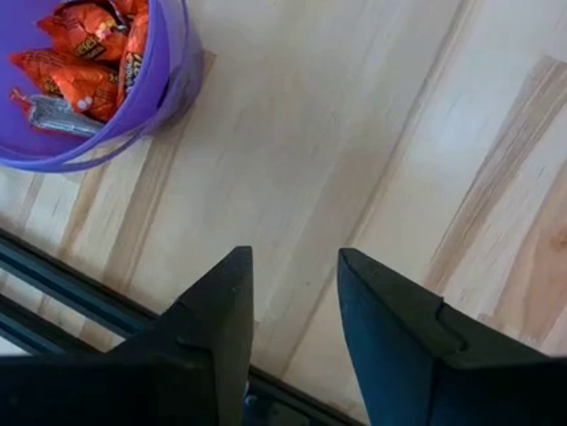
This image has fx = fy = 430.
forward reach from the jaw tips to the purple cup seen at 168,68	140 mm.
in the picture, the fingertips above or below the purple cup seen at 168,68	Below.
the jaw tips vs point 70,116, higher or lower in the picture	Lower.
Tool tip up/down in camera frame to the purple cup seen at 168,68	Up.
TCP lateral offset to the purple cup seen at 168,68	58 mm left.
